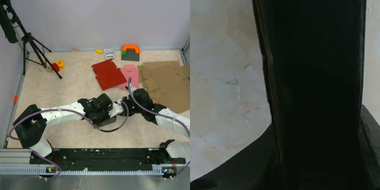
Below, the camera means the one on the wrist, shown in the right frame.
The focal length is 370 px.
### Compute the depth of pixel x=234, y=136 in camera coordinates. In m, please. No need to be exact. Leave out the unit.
0.21

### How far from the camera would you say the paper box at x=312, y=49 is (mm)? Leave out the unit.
97

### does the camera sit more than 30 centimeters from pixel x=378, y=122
no

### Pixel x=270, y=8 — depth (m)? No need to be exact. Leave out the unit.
0.09

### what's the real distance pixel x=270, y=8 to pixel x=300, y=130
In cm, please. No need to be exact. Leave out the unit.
4

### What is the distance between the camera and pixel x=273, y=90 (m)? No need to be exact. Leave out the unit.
0.10

